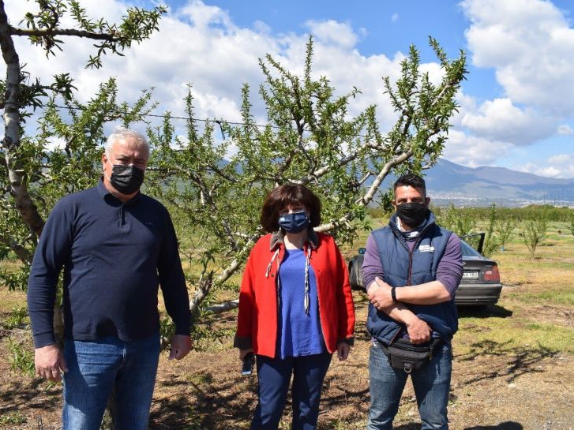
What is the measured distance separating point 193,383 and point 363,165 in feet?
9.99

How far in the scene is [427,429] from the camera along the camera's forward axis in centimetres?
285

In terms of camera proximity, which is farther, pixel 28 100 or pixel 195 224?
pixel 195 224

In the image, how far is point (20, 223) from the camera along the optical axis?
116 inches

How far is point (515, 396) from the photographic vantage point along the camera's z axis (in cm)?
505

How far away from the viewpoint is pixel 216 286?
12.8 ft

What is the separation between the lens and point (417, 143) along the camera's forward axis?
3.83m

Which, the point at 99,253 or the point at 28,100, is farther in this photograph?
the point at 28,100

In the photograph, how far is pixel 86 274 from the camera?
216 cm

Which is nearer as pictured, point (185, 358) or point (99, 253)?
point (99, 253)

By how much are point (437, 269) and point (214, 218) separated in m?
2.84

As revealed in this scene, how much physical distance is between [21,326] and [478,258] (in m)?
8.14

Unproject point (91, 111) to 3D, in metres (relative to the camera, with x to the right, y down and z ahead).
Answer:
(-1.28, -0.68, 3.14)

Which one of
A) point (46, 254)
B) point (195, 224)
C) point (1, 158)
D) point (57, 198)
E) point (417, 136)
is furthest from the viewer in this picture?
point (195, 224)

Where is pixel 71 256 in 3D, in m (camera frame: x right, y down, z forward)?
(-0.98, 0.19, 2.18)

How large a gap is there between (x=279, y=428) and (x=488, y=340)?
4.57m

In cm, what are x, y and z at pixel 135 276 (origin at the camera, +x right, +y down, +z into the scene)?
(-70, 28, 220)

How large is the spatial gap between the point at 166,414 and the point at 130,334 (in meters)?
2.74

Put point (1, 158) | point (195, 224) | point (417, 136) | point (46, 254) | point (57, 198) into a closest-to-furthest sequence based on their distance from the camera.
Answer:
1. point (46, 254)
2. point (1, 158)
3. point (57, 198)
4. point (417, 136)
5. point (195, 224)

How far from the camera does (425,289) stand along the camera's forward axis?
2663mm

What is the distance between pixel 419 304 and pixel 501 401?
2986 millimetres

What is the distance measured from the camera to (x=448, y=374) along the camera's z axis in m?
2.79

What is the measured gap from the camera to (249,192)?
5.16m
